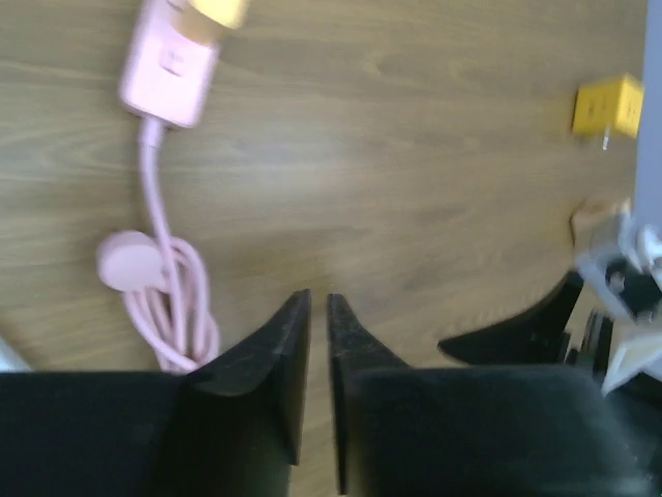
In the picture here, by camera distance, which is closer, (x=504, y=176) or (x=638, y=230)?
(x=638, y=230)

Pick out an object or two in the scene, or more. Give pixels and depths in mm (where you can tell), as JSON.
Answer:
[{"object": "plug", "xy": [212, 10]}, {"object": "strip", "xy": [166, 62], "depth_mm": 248}]

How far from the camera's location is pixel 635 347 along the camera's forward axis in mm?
191

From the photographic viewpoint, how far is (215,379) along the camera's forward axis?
7.2 cm

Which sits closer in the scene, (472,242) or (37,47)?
(37,47)

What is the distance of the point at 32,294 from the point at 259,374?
0.244 metres

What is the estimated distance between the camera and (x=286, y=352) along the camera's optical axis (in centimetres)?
9.3

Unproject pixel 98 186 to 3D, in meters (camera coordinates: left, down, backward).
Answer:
(0.153, -0.044, -0.261)

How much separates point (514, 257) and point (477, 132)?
0.559 ft

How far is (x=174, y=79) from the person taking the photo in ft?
0.826

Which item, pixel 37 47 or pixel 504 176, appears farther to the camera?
pixel 504 176

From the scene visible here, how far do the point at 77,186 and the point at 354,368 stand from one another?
25.0 cm

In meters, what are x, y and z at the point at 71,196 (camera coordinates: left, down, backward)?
(0.166, -0.037, -0.254)

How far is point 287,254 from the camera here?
34.0 centimetres

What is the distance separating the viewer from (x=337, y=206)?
1.187ft

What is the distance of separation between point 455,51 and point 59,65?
0.354m

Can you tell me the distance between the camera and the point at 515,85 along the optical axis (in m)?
0.476

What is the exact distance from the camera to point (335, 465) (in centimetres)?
39.7
